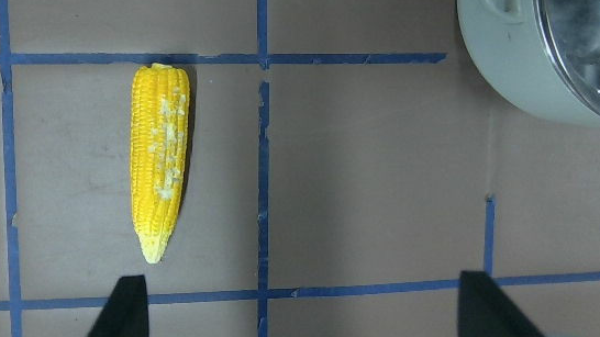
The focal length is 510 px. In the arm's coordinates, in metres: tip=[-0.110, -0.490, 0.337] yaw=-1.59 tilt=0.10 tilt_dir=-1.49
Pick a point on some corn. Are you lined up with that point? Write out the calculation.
Corn: at (162, 87)
Going straight down, the gripper lands at: (236, 128)
Error right in the image ≈ -0.067 m
Error up in the image ≈ 0.045 m
Image right, in the arm's axes = (cos(yaw), sin(yaw)) = (cos(-1.59), sin(-1.59)) = (-0.019, -1.000)
Image up, in the arm's axes = (-sin(yaw), cos(yaw)) = (1.000, -0.019)
Move = error right × image right + error up × image up = -0.067 × (-0.019, -1.000) + 0.045 × (1.000, -0.019) = (0.046, 0.066) m
Goal = tip + move = (-0.110, -0.490) + (0.046, 0.066) = (-0.064, -0.424) m
Distance to move = √(0.046² + 0.066²) = 0.080 m
Lined up (within 0.02 m)? 0.080 ≥ 0.02, so no
